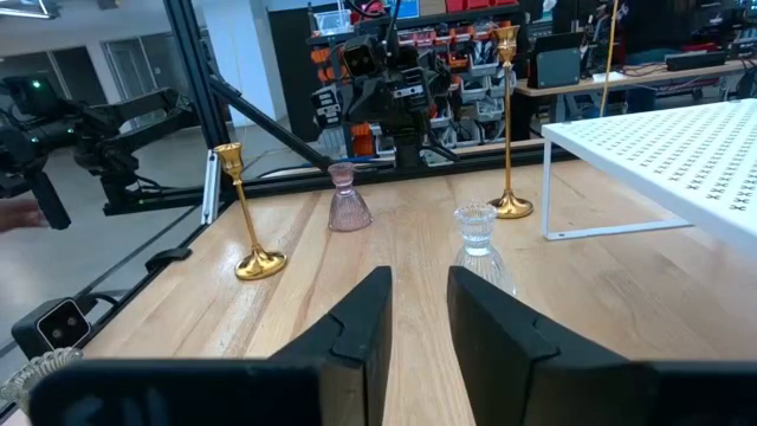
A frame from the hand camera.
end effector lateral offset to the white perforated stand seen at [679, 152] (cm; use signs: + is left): -21.4
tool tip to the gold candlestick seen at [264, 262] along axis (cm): 33.6
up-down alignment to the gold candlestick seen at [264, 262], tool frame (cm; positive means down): 16.9
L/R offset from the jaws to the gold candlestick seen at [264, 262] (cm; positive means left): 15.8
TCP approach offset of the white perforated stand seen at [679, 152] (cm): 18.8
